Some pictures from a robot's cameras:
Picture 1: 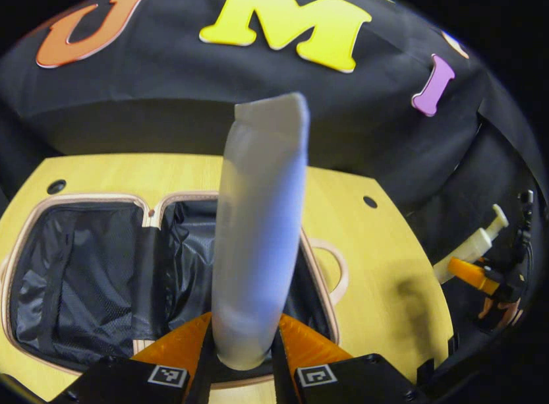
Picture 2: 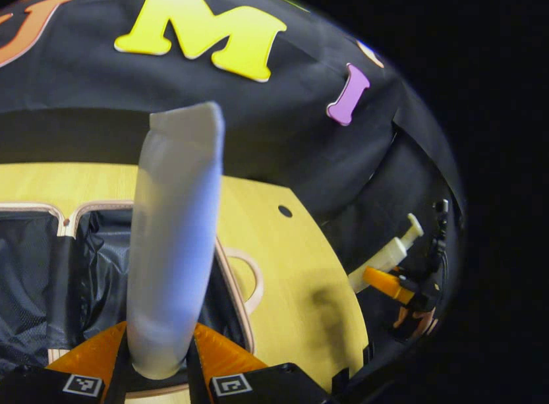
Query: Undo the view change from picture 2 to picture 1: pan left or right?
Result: right
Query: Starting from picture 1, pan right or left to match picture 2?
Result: right
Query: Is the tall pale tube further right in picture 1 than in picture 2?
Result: yes
